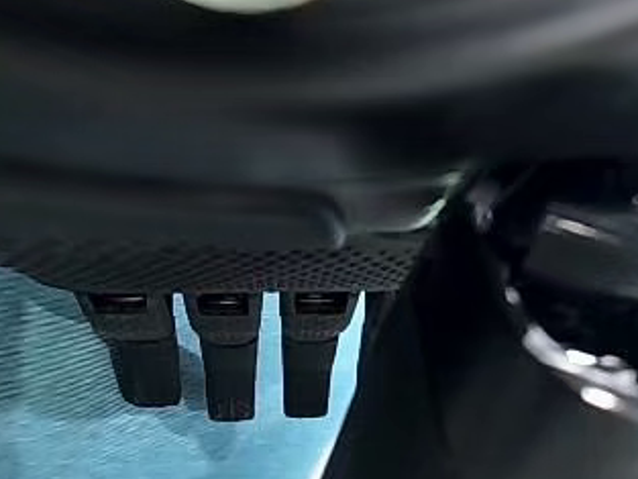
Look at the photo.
| the spot at (x=533, y=473) observed depth | 5.5cm |
| estimated depth of the spot at (x=429, y=280) | 6.5cm |
| measured depth of the spot at (x=512, y=221) | 6.5cm |
| the spot at (x=518, y=245) or the spot at (x=172, y=265) farther away | The spot at (x=172, y=265) |
| depth to the spot at (x=331, y=247) | 7.8cm |
